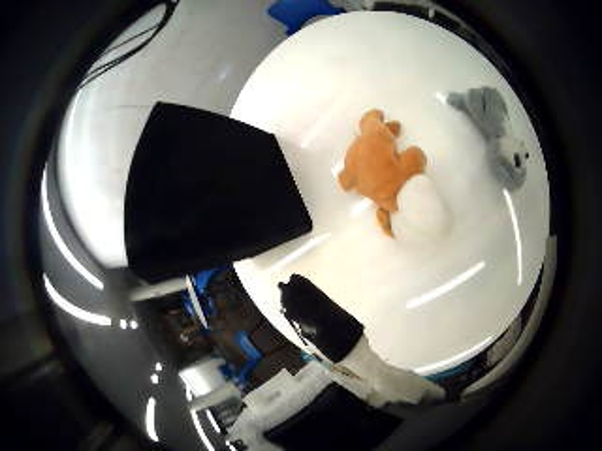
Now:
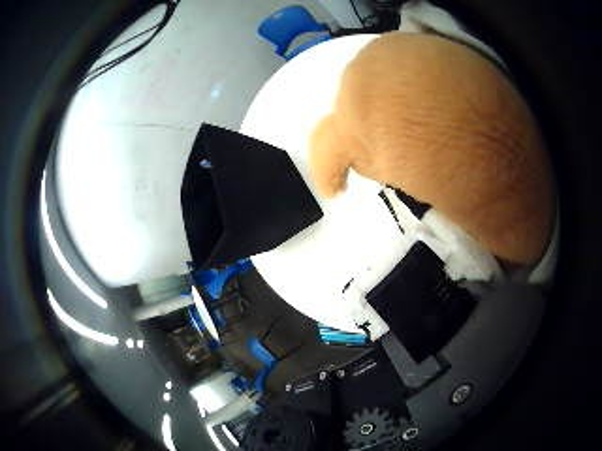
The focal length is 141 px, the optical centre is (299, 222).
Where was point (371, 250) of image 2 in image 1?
[372, 289]
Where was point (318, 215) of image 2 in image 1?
[305, 227]
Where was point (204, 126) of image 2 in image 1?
[159, 106]
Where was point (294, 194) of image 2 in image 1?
[268, 198]
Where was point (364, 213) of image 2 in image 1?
[370, 235]
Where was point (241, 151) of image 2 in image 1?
[195, 134]
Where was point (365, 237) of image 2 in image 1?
[367, 270]
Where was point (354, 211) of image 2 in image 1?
[357, 230]
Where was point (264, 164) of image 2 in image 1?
[227, 152]
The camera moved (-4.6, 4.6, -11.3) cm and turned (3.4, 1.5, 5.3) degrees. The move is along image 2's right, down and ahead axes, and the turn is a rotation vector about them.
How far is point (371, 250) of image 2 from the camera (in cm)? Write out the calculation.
Same point in image 1: (372, 289)
Lens distortion: too large to triangulate
Estimated depth ≈ 32.6 cm
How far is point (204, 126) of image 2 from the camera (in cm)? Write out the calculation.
Same point in image 1: (159, 106)
Lens distortion: too large to triangulate
Estimated depth ≈ 23.7 cm
